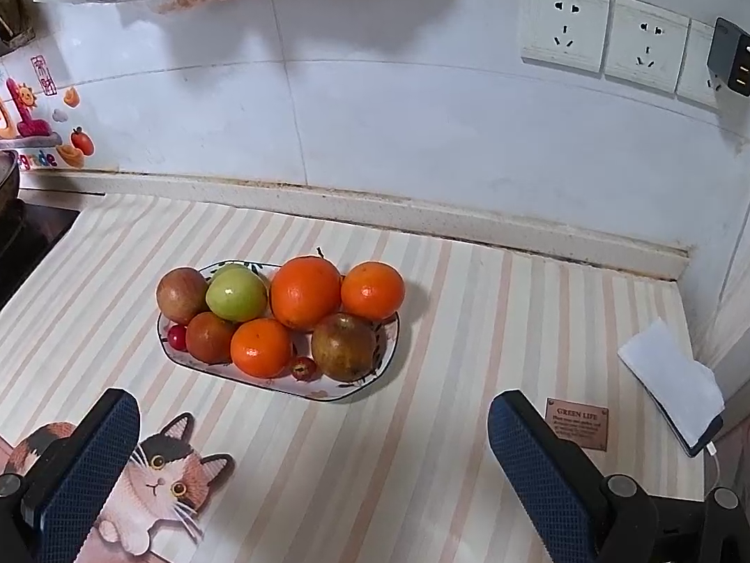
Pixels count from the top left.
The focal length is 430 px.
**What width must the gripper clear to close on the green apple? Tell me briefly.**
In reality, the green apple is 6.1 centimetres wide.

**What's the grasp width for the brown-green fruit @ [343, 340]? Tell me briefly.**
The span of the brown-green fruit @ [343, 340] from edge to edge is 6.0 centimetres.

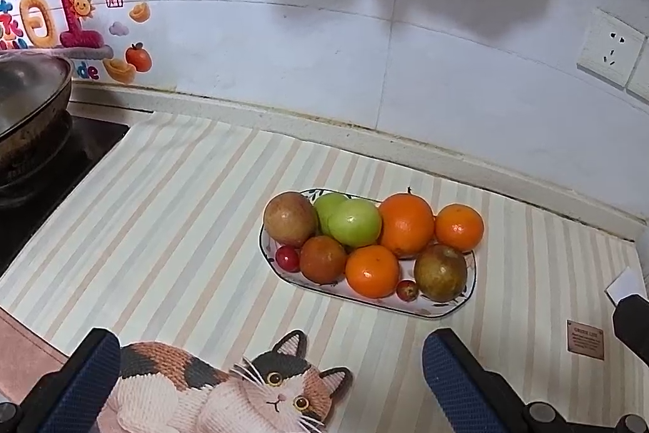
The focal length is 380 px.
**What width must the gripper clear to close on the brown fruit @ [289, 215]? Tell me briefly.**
In reality, the brown fruit @ [289, 215] is 6.0 centimetres wide.

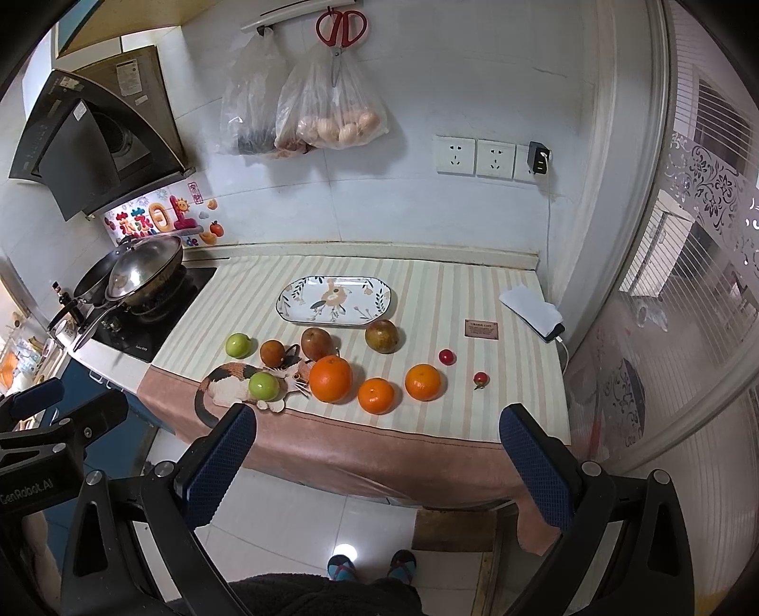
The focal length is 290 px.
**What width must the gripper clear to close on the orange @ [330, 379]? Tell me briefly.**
In reality, the orange @ [330, 379] is 7.6 centimetres wide.

